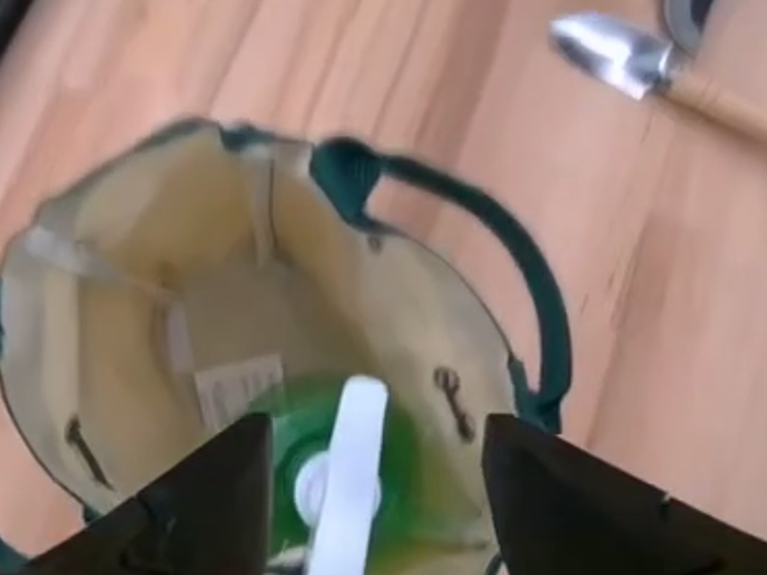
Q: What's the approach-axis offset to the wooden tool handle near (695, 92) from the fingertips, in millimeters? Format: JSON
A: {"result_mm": 309}
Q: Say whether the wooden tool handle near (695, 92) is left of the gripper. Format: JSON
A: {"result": false}
